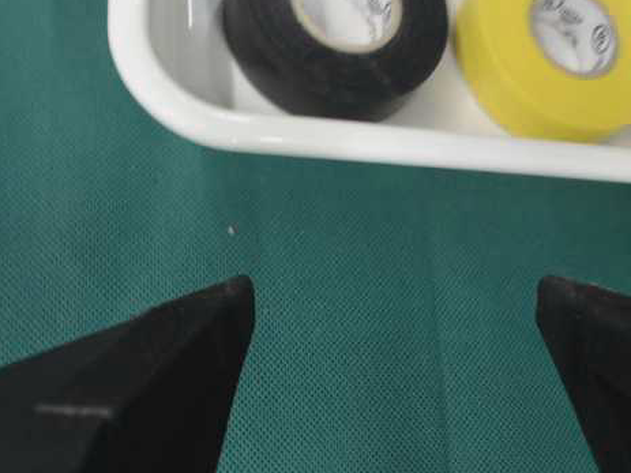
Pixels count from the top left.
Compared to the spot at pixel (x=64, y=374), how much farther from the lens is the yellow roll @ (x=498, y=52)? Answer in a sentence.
Seen from the camera, the yellow roll @ (x=498, y=52) lies further off than the spot at pixel (x=64, y=374) by about 7.7 inches.
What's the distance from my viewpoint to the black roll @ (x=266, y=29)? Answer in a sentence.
The z-distance from the camera to the black roll @ (x=266, y=29) is 10.6 inches.
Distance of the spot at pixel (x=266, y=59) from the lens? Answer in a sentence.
In camera coordinates, the spot at pixel (x=266, y=59) has a depth of 10.6 inches.
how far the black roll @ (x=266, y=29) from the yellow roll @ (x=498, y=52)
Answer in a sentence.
The direct distance between the black roll @ (x=266, y=29) and the yellow roll @ (x=498, y=52) works out to 3.1 inches.
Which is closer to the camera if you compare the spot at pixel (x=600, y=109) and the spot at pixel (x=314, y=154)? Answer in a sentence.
The nearer to the camera, of the spot at pixel (x=600, y=109) and the spot at pixel (x=314, y=154), is the spot at pixel (x=314, y=154).
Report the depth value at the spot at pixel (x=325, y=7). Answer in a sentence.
The range from the camera to the spot at pixel (x=325, y=7) is 11.8 inches.
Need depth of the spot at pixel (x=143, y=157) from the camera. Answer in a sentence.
The spot at pixel (x=143, y=157) has a depth from the camera of 10.4 inches.
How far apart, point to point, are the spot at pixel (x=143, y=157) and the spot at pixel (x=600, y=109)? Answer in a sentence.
The spot at pixel (x=600, y=109) lies at a distance from the spot at pixel (x=143, y=157) of about 6.0 inches.
